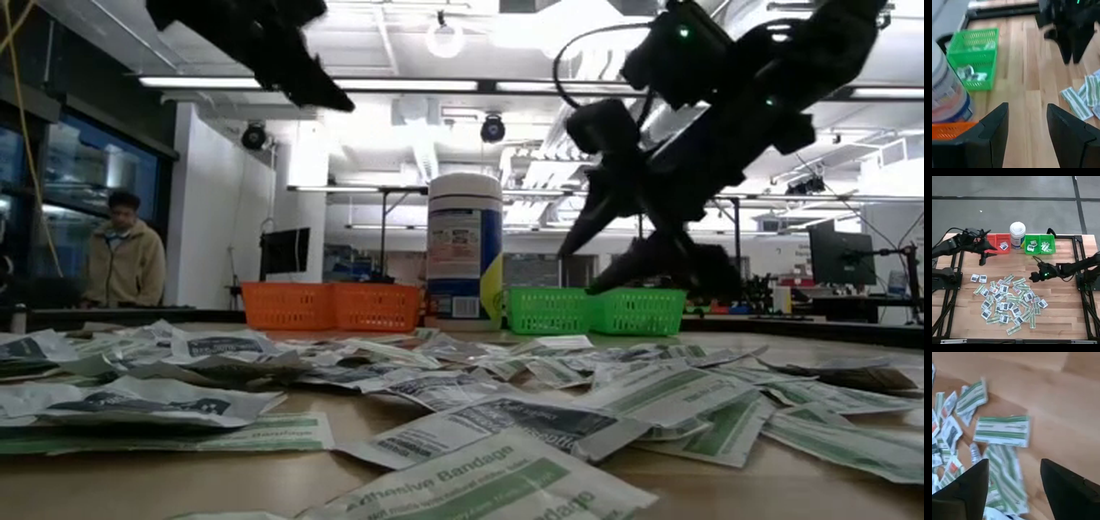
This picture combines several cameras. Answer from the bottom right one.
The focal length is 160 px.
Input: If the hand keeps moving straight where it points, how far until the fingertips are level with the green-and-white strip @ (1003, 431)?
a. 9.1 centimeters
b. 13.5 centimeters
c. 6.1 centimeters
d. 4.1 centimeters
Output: a
